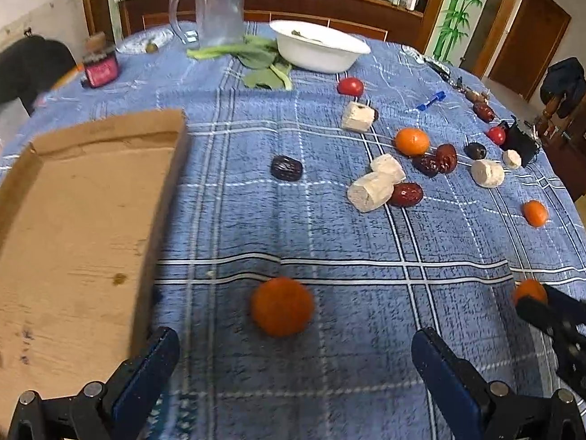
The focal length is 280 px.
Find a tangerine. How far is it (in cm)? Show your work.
Pixel: (282, 306)
Opposite edges: (250, 314), (314, 298)
Apparent size = sqrt((314 - 250)^2 + (314 - 298)^2) = 66 px
True size: about 3.7 cm
Distance = focal length * true size / apparent size = 280 * 3.7 / 66 = 15.7 cm
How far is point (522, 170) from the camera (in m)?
0.29
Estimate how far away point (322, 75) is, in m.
0.34
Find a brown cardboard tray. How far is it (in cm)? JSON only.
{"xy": [59, 233], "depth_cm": 16.9}
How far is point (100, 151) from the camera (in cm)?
21.6
